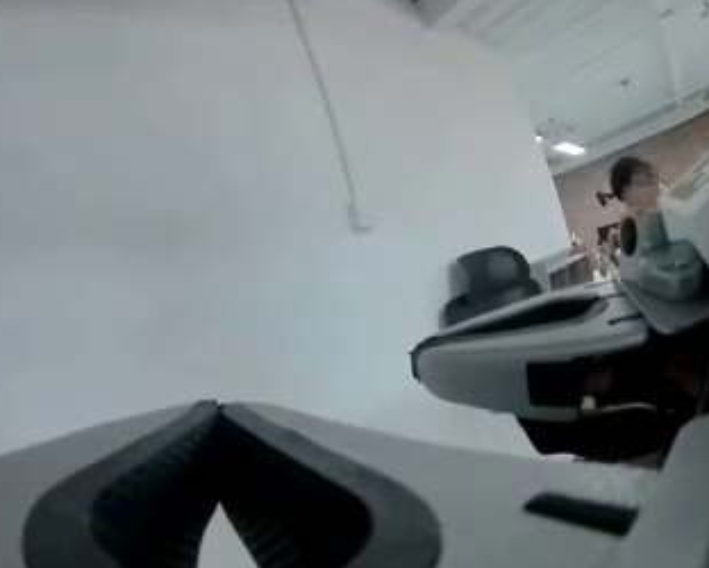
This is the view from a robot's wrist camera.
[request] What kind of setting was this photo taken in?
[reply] It was taken indoors, in a room with a large plain white wall.
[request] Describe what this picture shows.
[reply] A tilted indoor view shows a pale wall with a thin conduit running down it, dark gripper fingers at the bottom, and grey and black equipment with a dark-haired figure on the right.
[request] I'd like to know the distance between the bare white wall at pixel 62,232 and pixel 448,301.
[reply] 1282 millimetres
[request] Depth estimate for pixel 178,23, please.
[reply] 823 millimetres
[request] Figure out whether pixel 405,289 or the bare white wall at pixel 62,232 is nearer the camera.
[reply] The bare white wall at pixel 62,232
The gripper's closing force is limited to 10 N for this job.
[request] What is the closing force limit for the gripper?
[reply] 10 N
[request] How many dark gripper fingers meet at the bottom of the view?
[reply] There are two dark gripper fingers.
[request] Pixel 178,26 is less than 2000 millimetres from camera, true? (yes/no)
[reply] Yes
